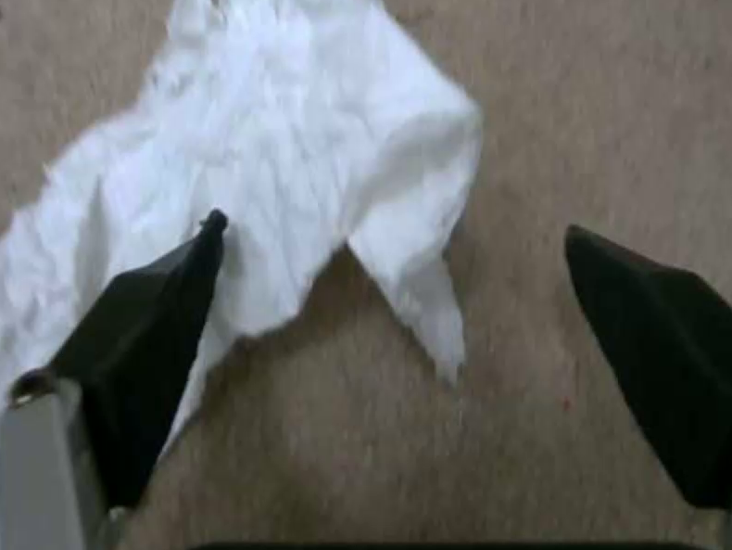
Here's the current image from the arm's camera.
1. So how far is the spot at pixel 229,287 from the spot at pixel 70,94? (Unit: centimeters)
They're about 8.4cm apart.
2. The spot at pixel 705,370 from the tissue at 288,134, distance? (Unit: centimeters)
About 11.0cm apart.
3. how far is the spot at pixel 310,319 from the spot at pixel 726,391 in real life
(Unit: centimeters)
Estimated: 10.6cm.
4. Under 9cm from the camera, the tissue at 288,134? Write 1 for yes and 0 for no.
0
5. What's the range from the camera to the spot at pixel 726,391? (Unit: centimeters)
About 7.6cm from the camera.
6. As seen in the photo, which lies farther from the camera: the spot at pixel 70,94 or the spot at pixel 229,287?
Probably the spot at pixel 70,94.
7. In terms of depth, which comes first from the camera: the spot at pixel 705,370 or the spot at pixel 310,319?
The spot at pixel 705,370 sits closer.
